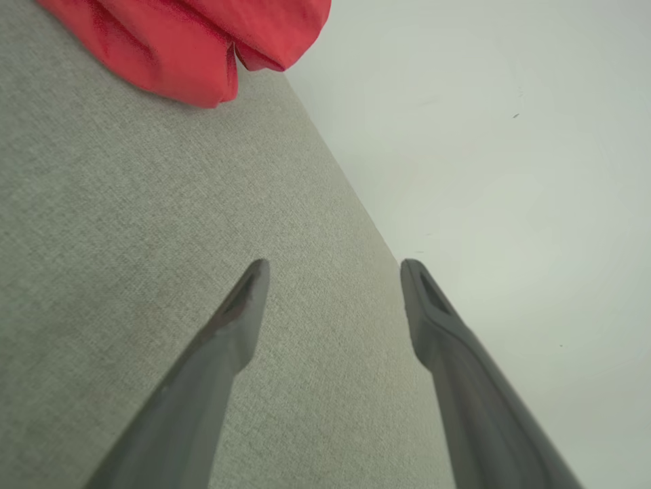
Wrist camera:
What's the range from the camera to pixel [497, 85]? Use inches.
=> Its depth is about 18.4 in.
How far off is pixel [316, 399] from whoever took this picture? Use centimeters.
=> About 20.6 cm from the camera.
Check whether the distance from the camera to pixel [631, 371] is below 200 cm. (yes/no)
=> yes
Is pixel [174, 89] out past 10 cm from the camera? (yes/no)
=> yes
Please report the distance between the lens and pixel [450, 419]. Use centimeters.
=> Estimated at 6.7 cm.
